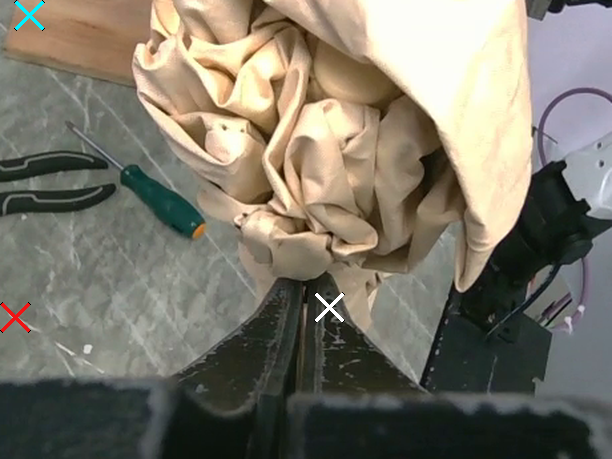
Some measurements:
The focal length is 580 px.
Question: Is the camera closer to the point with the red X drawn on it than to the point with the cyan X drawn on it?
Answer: Yes

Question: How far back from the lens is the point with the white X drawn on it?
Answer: 11.2 centimeters

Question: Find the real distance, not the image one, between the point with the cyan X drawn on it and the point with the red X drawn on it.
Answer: 31.2 centimeters

